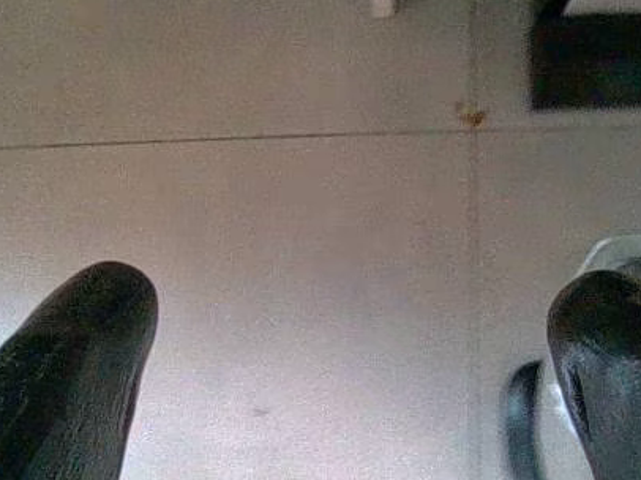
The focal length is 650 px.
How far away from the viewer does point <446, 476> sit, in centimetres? 55.8cm.
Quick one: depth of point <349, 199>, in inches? 22.5in.
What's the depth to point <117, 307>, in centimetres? 8.8cm.
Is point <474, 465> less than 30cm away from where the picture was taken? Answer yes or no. No.
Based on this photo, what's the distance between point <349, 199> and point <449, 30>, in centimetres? 17.0cm.
